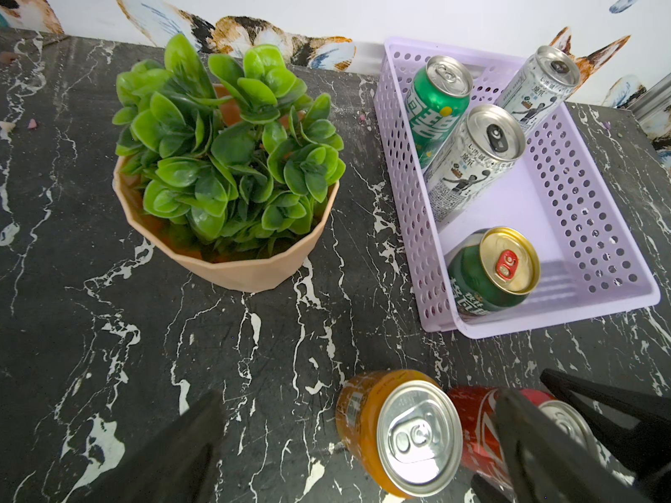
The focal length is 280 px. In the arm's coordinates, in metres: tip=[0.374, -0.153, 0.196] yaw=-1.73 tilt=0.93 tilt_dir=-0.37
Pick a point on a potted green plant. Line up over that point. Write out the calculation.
Potted green plant: at (227, 174)
Going straight down, the gripper lands at: (311, 391)
Gap right in the image ≈ -0.069 m
Gap up in the image ≈ 0.106 m
Image right, in the arm's axes = (cos(yaw), sin(yaw)) = (cos(-1.73), sin(-1.73)) = (-0.159, -0.987)
Image up, in the arm's axes = (-sin(yaw), cos(yaw)) = (0.987, -0.159)
Move = gap right × image right + gap up × image up = -0.069 × (-0.159, -0.987) + 0.106 × (0.987, -0.159) = (0.116, 0.051) m
New position = tip + move = (0.374, -0.153) + (0.116, 0.051) = (0.490, -0.102) m
Distance to move = √(0.116² + 0.051²) = 0.127 m
Lined up to begin with (within 0.02 m)? 0.127 ≥ 0.02, so no
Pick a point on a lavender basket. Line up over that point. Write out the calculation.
Lavender basket: at (550, 204)
Going straight down, the gripper lands at: (311, 391)
Gap right in the image ≈ 0.326 m
Gap up in the image ≈ 0.228 m
Image right, in the arm's axes = (cos(yaw), sin(yaw)) = (cos(-1.73), sin(-1.73)) = (-0.159, -0.987)
Image up, in the arm's axes = (-sin(yaw), cos(yaw)) = (0.987, -0.159)
Move = gap right × image right + gap up × image up = 0.326 × (-0.159, -0.987) + 0.228 × (0.987, -0.159) = (0.173, -0.358) m
New position = tip + move = (0.374, -0.153) + (0.173, -0.358) = (0.547, -0.511) m
Distance to move = √(0.173² + (-0.358)²) = 0.398 m
Lined up to begin with (within 0.02 m)? 0.398 ≥ 0.02, so no
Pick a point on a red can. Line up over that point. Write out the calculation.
Red can: at (475, 427)
Going straight down, the gripper lands at: (311, 391)
Gap right in the image ≈ 0.120 m
Gap up in the image ≈ -0.023 m
Image right, in the arm's axes = (cos(yaw), sin(yaw)) = (cos(-1.73), sin(-1.73)) = (-0.159, -0.987)
Image up, in the arm's axes = (-sin(yaw), cos(yaw)) = (0.987, -0.159)
Move = gap right × image right + gap up × image up = 0.120 × (-0.159, -0.987) + (-0.023) × (0.987, -0.159) = (-0.042, -0.115) m
New position = tip + move = (0.374, -0.153) + (-0.042, -0.115) = (0.332, -0.268) m
Distance to move = √((-0.042)² + (-0.115)²) = 0.122 m
Lined up to begin with (within 0.02 m)? 0.122 ≥ 0.02, so no
